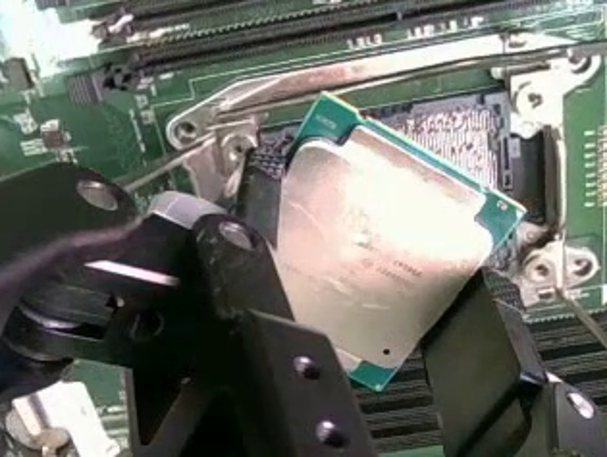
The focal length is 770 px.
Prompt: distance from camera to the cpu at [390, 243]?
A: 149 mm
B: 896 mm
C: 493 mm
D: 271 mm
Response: A

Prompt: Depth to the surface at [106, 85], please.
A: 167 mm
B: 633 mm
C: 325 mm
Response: A

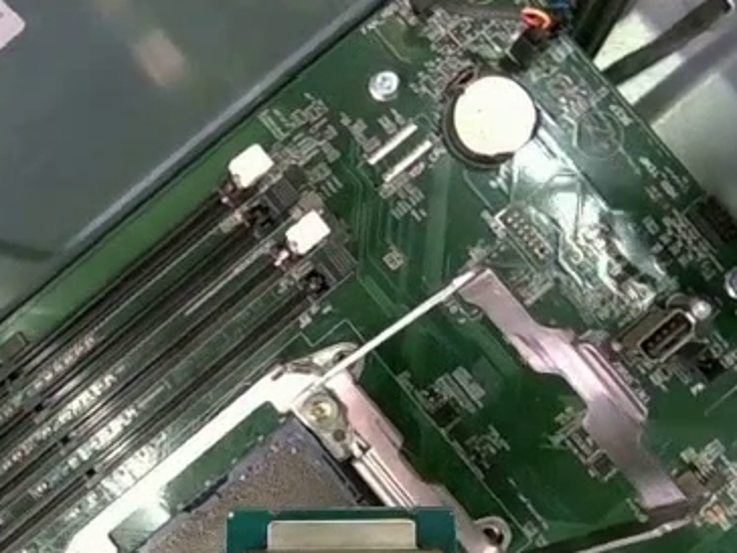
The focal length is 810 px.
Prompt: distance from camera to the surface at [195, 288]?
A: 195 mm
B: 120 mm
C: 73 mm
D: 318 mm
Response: A

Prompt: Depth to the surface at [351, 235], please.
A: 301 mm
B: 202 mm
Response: B

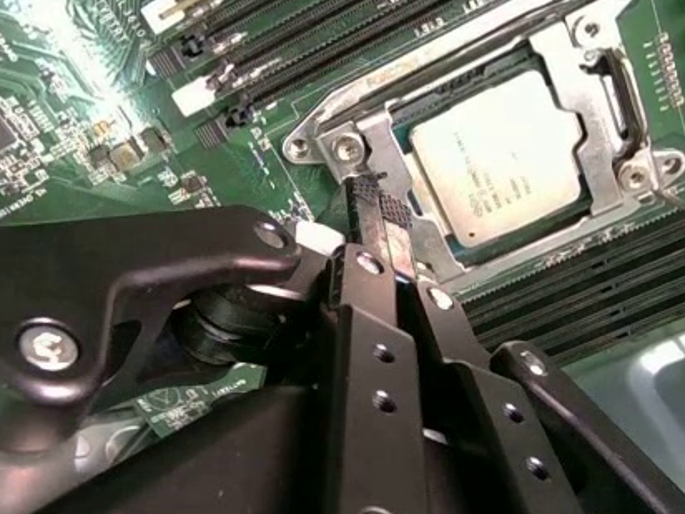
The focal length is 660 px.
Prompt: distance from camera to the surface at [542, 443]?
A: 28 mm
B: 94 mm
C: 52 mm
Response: B

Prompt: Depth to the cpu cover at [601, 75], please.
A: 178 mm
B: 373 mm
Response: A

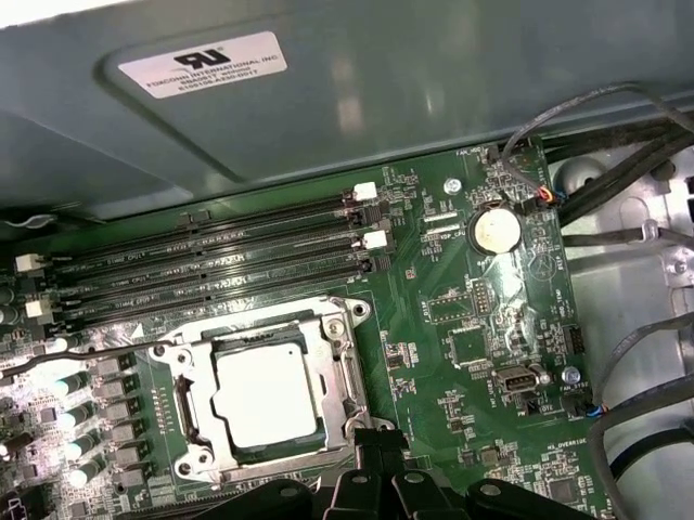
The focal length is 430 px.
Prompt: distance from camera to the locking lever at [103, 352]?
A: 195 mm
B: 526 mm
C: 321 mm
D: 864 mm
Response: A

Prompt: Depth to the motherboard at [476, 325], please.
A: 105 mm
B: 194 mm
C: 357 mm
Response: B

